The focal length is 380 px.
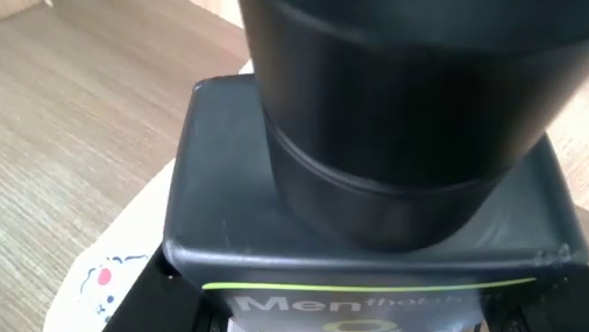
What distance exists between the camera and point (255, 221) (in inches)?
2.74

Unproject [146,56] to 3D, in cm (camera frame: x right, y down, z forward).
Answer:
(-19.7, -14.6, 52.2)

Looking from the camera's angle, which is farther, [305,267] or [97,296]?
[97,296]

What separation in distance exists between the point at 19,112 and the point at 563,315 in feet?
1.703

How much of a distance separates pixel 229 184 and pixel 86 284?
22.6 centimetres

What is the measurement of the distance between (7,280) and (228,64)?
0.351 metres

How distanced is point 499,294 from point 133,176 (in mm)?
395

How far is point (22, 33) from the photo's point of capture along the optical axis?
0.512 meters

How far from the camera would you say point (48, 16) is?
0.538m

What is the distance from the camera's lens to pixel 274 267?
0.068m

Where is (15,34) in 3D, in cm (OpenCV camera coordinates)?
(-35.6, -16.8, 50.8)

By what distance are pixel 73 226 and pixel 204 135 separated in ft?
1.154

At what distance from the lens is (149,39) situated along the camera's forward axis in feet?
1.785

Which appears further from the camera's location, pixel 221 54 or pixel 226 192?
pixel 221 54

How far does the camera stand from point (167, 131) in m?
0.452

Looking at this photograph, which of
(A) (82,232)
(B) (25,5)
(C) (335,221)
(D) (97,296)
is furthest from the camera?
(B) (25,5)

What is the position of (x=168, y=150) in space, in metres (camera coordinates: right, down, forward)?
(-0.141, -0.017, 0.435)

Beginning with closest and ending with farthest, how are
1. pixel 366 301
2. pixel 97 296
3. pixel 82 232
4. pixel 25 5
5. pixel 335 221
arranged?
pixel 335 221 → pixel 366 301 → pixel 97 296 → pixel 82 232 → pixel 25 5

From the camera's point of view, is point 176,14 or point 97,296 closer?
point 97,296

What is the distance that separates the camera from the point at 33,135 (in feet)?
1.383

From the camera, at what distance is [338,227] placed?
6.2 centimetres

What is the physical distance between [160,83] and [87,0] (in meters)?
0.203

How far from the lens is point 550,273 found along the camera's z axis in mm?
67
